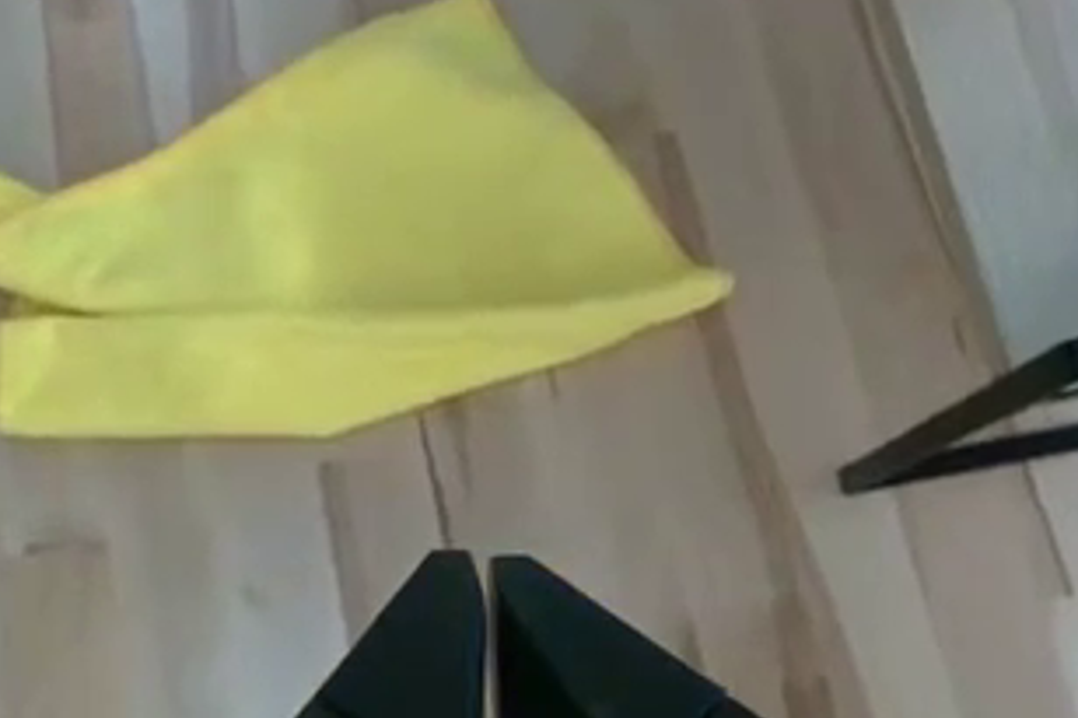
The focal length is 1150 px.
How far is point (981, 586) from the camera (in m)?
0.438
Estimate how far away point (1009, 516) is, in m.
0.444
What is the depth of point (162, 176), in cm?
47.4
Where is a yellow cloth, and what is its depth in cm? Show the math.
Position in the image: (386, 239)
Opposite edges: (263, 86), (379, 417)
Span in the image = sqrt((379 - 263)**2 + (417 - 86)**2) = 351 px
Physical span ~ 15.0 cm
Distance from the camera = focal length * physical span / span in the image = 1150 * 15.0 / 351 = 49.1 cm
